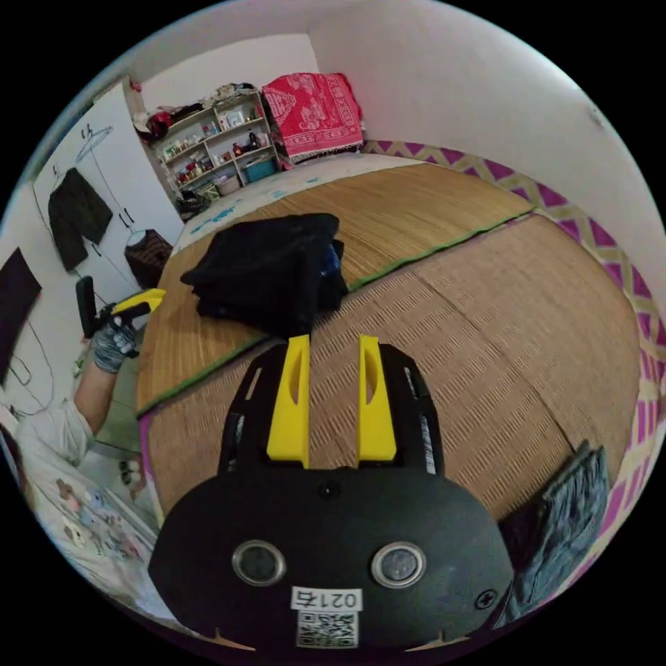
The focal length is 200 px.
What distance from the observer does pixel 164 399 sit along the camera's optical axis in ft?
1.149

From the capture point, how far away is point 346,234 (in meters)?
0.550

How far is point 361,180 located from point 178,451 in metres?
1.362

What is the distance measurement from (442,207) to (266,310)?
750mm

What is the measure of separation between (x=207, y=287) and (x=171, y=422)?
1.048ft

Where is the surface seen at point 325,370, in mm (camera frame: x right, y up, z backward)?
(-15, -55, -331)

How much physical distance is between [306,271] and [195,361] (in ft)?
1.074

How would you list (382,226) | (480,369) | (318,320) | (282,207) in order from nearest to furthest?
(480,369), (318,320), (382,226), (282,207)

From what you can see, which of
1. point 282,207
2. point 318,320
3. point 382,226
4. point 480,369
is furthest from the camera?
point 282,207

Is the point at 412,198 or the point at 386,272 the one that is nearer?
the point at 386,272

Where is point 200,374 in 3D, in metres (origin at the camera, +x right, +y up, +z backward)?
(-0.293, -0.078, -0.367)

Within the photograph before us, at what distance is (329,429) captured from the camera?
0.279 metres

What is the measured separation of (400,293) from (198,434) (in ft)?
1.629

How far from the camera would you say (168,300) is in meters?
0.573

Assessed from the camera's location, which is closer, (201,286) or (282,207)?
(201,286)

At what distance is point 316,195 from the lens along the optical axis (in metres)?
0.840

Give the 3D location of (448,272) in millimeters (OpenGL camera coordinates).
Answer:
(270, 156, -407)

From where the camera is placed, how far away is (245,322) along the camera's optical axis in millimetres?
414

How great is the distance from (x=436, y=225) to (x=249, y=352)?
2.136ft

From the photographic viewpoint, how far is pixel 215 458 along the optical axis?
26.5cm

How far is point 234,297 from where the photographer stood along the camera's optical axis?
0.394m

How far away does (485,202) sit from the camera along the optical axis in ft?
2.042
